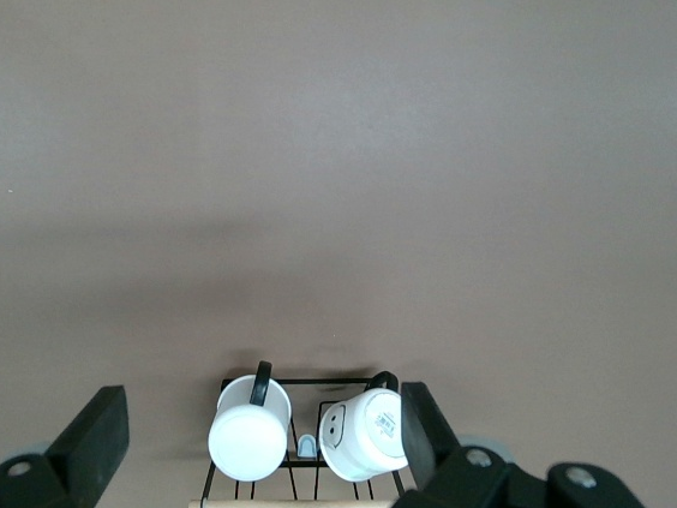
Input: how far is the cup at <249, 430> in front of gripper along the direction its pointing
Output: Ignoring sideways offset, the cup at <249, 430> is ahead of the fingertips along the gripper's axis by 0.318 metres.
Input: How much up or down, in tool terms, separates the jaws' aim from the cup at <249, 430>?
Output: Aligning the fingers with the cup at <249, 430>, as seen in the wrist camera, takes a vertical move of 0.204 metres down.
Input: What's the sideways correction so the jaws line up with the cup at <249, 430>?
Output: The left-right offset of the cup at <249, 430> with respect to the end effector is 0.037 metres to the left.
